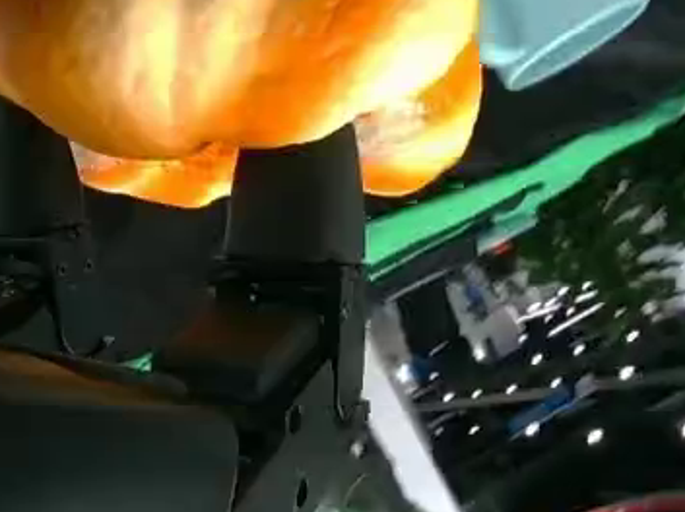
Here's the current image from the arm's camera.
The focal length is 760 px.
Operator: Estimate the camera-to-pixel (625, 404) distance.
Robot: 16.3 ft
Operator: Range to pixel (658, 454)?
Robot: 16.1 ft
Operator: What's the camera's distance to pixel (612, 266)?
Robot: 12.3 ft
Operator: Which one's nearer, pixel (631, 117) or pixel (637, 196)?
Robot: pixel (631, 117)
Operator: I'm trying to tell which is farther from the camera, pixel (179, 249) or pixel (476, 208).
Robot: pixel (476, 208)
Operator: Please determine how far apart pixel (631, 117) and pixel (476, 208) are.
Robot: 0.7 ft
